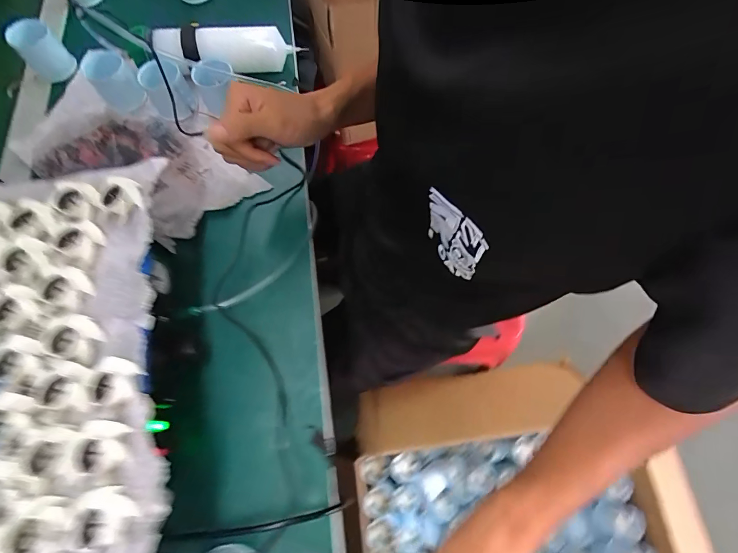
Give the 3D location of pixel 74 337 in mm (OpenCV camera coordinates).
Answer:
(-236, 49, 282)

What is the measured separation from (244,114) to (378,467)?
2.211ft

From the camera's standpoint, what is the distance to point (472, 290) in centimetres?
47.4

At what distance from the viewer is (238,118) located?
0.299 meters

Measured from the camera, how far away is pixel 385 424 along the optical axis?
2.246ft

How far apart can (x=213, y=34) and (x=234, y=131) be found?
0.282 metres

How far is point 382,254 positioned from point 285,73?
0.296 metres

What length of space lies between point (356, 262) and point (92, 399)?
1.130 feet

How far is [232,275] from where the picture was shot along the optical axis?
38.1cm

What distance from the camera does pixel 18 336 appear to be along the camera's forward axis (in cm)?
28.3

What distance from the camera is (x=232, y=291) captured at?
379 millimetres

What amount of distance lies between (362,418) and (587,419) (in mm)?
489

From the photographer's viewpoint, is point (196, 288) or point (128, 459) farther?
point (196, 288)

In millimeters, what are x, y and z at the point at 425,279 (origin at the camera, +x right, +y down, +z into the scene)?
(80, 4, 499)

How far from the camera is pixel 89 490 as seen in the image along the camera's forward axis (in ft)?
0.800

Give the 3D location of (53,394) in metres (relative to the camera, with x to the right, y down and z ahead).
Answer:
(-0.242, 0.091, 0.268)

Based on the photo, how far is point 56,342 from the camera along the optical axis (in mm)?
279

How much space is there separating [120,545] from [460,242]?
311 mm

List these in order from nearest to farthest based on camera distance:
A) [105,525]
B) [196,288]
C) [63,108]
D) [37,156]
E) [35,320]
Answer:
[105,525]
[35,320]
[196,288]
[37,156]
[63,108]

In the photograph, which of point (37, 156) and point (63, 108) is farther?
point (63, 108)

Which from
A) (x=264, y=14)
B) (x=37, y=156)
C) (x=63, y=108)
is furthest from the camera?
(x=264, y=14)

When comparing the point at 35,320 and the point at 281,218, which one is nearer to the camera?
the point at 35,320

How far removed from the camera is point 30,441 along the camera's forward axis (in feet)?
0.845
